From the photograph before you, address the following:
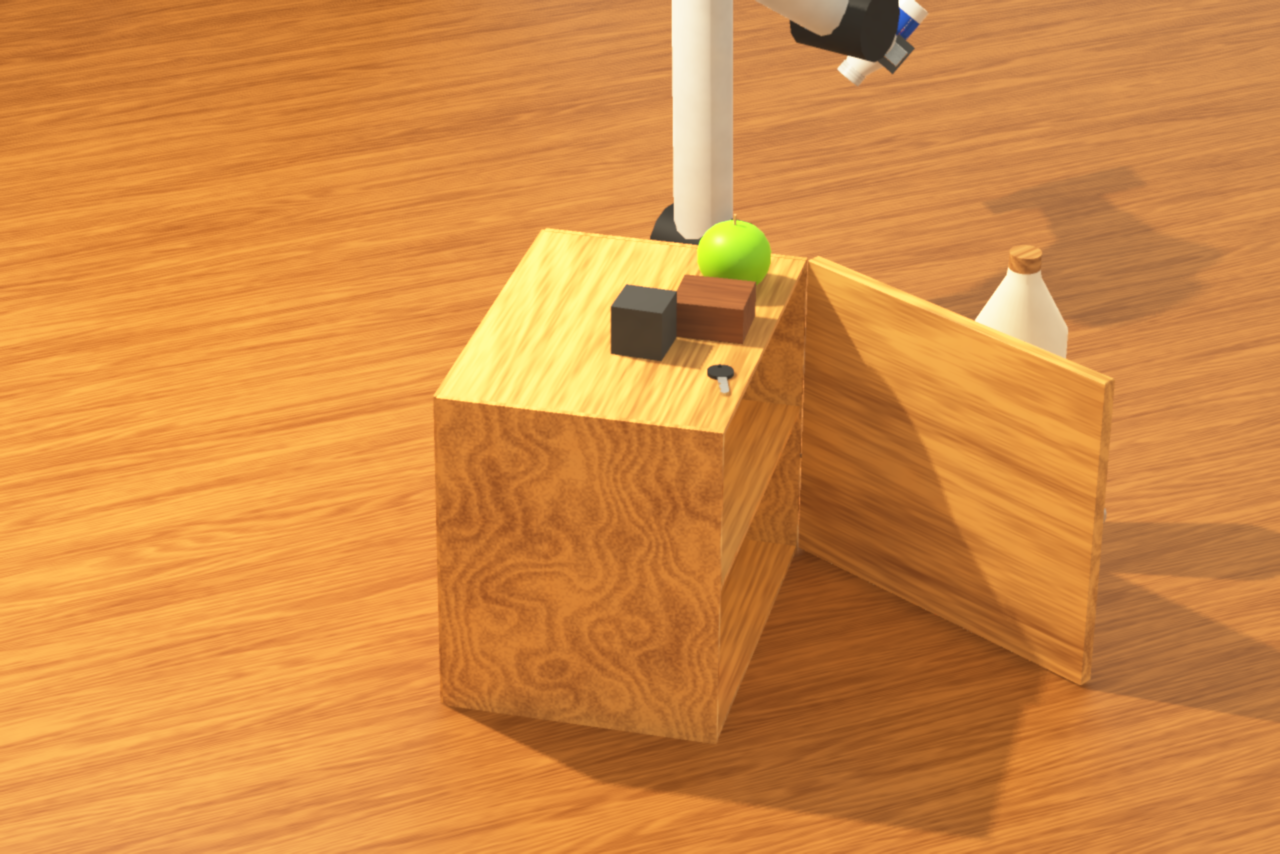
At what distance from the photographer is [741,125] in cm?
421.5

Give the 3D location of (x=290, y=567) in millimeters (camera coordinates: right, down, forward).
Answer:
(-332, 134, 3271)

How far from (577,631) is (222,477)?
57.9 centimetres

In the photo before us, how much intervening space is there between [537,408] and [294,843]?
1.368 ft

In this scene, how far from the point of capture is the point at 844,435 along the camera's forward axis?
320.6cm

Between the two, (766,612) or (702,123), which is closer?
(766,612)

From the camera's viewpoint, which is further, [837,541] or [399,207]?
[399,207]

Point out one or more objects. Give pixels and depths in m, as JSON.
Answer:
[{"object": "cube", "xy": [643, 322], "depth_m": 2.967}, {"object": "key", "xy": [721, 376], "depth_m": 2.947}]

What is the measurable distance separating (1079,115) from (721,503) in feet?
4.938

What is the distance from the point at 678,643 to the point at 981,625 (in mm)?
338

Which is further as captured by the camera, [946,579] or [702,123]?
[702,123]

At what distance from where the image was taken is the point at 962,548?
10.313ft

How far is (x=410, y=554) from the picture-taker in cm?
329.4

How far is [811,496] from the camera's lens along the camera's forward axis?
10.722ft

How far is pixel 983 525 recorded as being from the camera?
3.114 metres

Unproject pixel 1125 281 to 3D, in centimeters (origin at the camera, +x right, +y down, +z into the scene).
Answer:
(54.2, -16.2, 383.6)

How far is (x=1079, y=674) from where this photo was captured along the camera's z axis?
121.64 inches

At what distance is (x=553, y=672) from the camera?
3.016 meters
